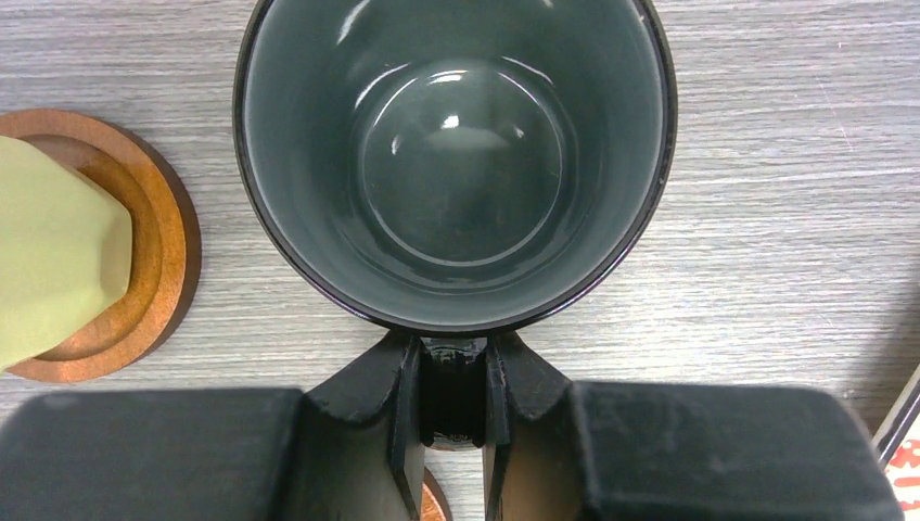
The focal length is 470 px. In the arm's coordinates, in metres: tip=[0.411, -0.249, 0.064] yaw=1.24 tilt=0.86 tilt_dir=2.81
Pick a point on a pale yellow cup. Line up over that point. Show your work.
Pale yellow cup: at (54, 255)
Spot straight below the gripper: (451, 319)
Gap right in the picture ≈ -0.119 m
Gap up in the picture ≈ 0.020 m
Picture right, in the arm's axes = (cos(yaw), sin(yaw)) = (cos(1.24), sin(1.24)) = (0.325, 0.946)
Picture up, in the arm's axes = (-sin(yaw), cos(yaw)) = (-0.946, 0.325)
Move = gap right × picture right + gap up × picture up = -0.119 × (0.325, 0.946) + 0.020 × (-0.946, 0.325) = (-0.058, -0.106) m
New position = tip + move = (0.411, -0.249) + (-0.058, -0.106) = (0.353, -0.355) m
Length of the move = √((-0.058)² + (-0.106)²) = 0.121 m
Lined up before the move (within 0.02 m)? 0.121 ≥ 0.02, so no
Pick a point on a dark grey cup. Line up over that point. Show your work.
Dark grey cup: at (456, 163)
Spot straight below the gripper: (451, 319)
Gap right in the picture ≈ 0.000 m
Gap up in the picture ≈ 0.054 m
Picture right, in the arm's axes = (cos(yaw), sin(yaw)) = (cos(1.24), sin(1.24)) = (0.325, 0.946)
Picture up, in the arm's axes = (-sin(yaw), cos(yaw)) = (-0.946, 0.325)
Move = gap right × picture right + gap up × picture up = 0.000 × (0.325, 0.946) + 0.054 × (-0.946, 0.325) = (-0.051, 0.018) m
New position = tip + move = (0.411, -0.249) + (-0.051, 0.018) = (0.360, -0.231) m
Length of the move = √((-0.051)² + 0.018²) = 0.054 m
Lined up before the move (within 0.02 m)? 0.054 ≥ 0.02, so no
